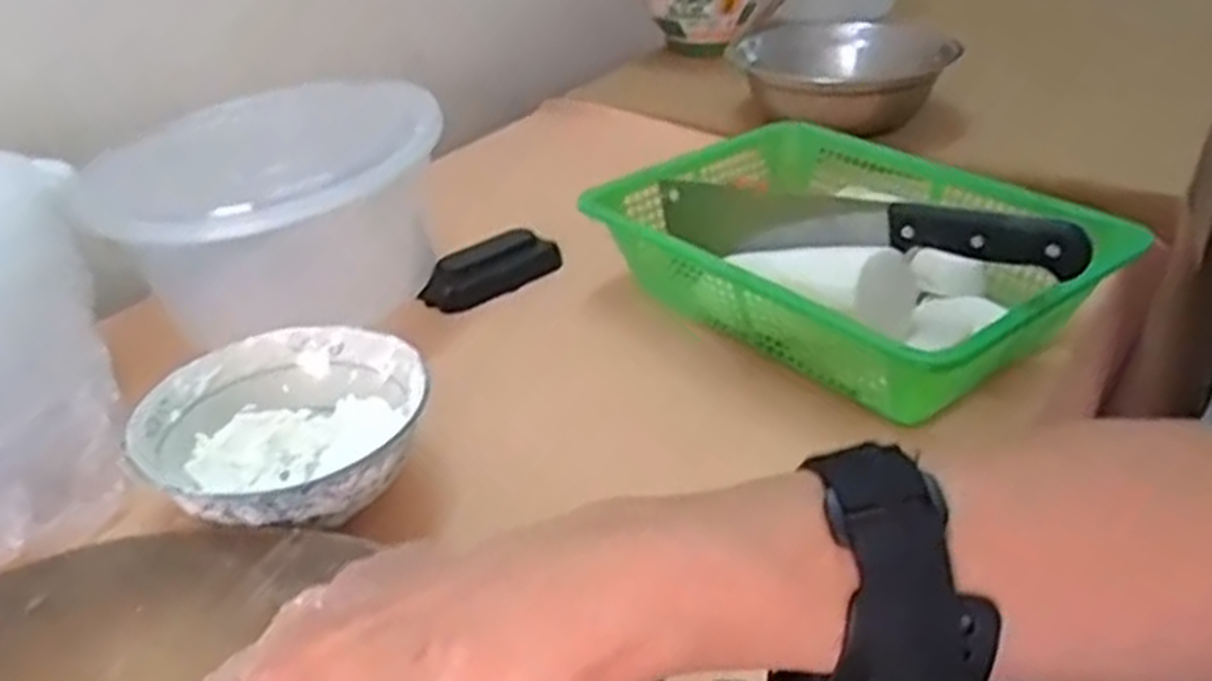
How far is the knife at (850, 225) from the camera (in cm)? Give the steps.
Edge pixels: (663, 213), (1091, 255)
Actual size across the view ≈ 26.6 cm
Size in the image = sqrt((1091 - 663)^2 + (255 - 213)^2) = 430 px
Focal length ≈ 1020 px
Distance = focal length * actual size / size in the image = 1020 * 26.6 / 430 = 63.1 cm
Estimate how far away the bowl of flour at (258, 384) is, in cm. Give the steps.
Edge pixels: (128, 420), (419, 418)
Actual size across the view ≈ 15.1 cm
Size in the image = sqrt((419 - 128)^2 + (420 - 418)^2) = 291 px
Distance = focal length * actual size / size in the image = 1020 * 15.1 / 291 = 52.9 cm
